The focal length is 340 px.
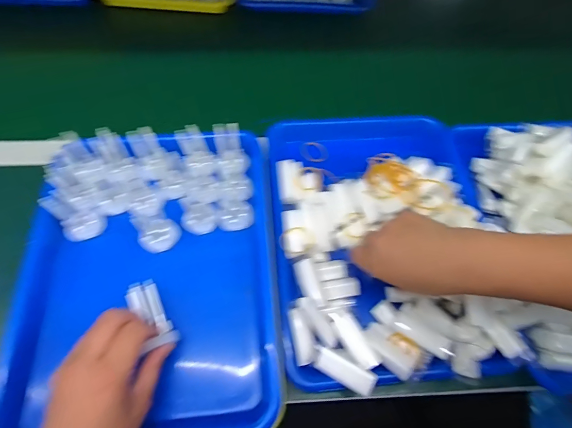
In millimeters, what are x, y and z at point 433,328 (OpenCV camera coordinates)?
(152, 118, 355)

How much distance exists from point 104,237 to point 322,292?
0.833 feet

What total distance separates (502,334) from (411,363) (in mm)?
93

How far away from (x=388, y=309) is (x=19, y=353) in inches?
14.31

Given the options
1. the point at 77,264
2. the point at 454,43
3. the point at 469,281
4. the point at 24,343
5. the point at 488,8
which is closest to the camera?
the point at 469,281

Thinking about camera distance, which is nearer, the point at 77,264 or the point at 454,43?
the point at 77,264

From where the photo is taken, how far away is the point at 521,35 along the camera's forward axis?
4.067 ft

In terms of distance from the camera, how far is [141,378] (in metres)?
0.281

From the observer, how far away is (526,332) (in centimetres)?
35.4

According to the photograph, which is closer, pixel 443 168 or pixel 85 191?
pixel 85 191

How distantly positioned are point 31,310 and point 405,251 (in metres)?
0.363

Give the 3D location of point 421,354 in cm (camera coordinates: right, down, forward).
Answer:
(13.2, 13.7, 33.6)

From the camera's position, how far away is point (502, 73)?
140.1 cm

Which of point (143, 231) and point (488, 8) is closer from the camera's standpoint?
point (143, 231)

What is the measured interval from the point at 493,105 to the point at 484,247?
1.523 metres

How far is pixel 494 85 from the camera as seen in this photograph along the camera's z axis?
1.452 meters

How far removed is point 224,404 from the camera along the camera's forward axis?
0.322 m

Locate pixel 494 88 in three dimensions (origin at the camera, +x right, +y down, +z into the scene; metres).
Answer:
(0.884, -0.531, 1.458)

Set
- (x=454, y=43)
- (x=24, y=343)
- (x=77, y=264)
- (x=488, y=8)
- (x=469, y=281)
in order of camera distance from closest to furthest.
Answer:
(x=469, y=281) → (x=24, y=343) → (x=77, y=264) → (x=488, y=8) → (x=454, y=43)

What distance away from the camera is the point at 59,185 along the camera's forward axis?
1.213 ft

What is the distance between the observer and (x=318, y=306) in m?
0.356

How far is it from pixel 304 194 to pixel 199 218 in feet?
0.437

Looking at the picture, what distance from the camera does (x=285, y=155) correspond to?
1.515 feet
